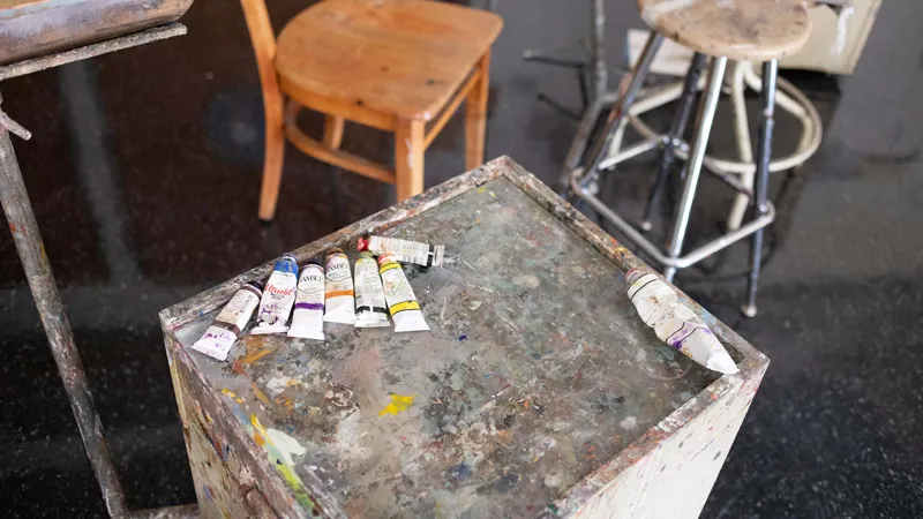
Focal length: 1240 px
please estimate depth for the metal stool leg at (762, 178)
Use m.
2.09
